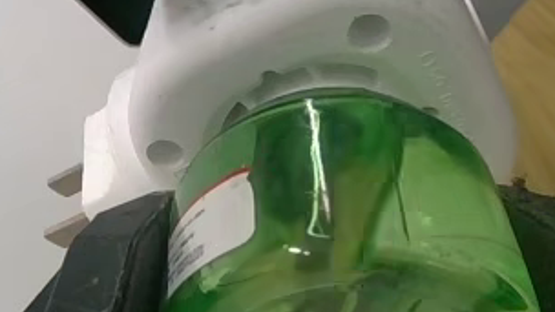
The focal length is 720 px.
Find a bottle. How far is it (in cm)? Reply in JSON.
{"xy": [347, 261], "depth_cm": 6.9}
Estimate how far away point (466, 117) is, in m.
0.098
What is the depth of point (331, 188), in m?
0.075
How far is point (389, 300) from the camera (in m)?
0.070
